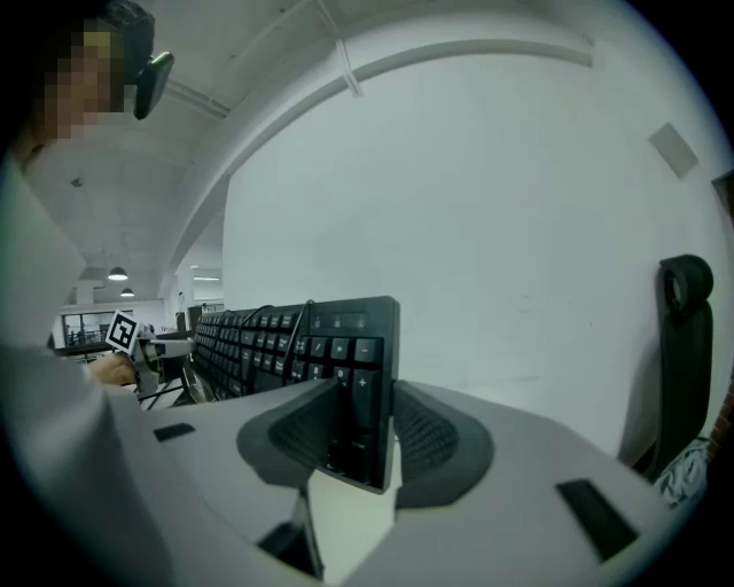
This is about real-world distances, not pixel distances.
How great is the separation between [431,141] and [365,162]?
0.236m

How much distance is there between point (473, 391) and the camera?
391mm

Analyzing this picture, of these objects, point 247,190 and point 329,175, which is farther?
point 247,190

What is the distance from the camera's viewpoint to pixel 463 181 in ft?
1.329

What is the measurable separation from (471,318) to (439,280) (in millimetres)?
129

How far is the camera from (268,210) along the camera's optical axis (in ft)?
2.387

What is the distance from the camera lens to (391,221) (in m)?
0.491

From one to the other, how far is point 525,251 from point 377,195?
1.493ft

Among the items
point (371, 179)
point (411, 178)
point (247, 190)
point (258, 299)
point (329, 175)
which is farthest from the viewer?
point (247, 190)

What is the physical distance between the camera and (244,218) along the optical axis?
82.4 centimetres

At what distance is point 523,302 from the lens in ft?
1.149

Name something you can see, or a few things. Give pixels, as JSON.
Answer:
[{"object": "keyboard", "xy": [288, 334]}]

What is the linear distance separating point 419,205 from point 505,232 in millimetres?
246

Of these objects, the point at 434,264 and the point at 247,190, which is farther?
the point at 247,190

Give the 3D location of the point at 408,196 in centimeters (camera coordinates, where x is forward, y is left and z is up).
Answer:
(47.0, -11.9, 29.0)

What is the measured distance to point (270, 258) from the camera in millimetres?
710

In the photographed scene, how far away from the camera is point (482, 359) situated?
38.8 centimetres

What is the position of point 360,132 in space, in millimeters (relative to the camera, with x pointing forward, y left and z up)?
(534, 32, 634)
